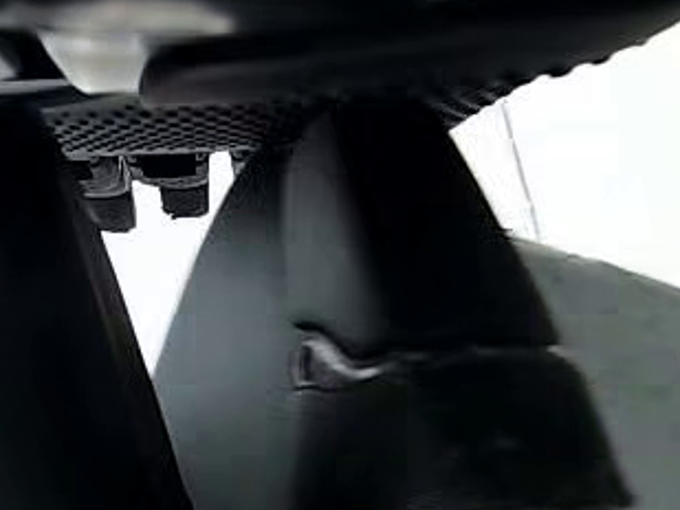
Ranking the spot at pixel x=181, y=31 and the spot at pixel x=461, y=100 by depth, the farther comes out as the spot at pixel x=461, y=100.
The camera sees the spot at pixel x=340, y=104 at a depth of 0.08 meters.
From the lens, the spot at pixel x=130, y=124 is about 0.07 meters away.
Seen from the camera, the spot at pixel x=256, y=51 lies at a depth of 0.06 meters.
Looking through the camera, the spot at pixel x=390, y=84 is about 0.07 meters away.
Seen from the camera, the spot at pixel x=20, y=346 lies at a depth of 0.05 meters.
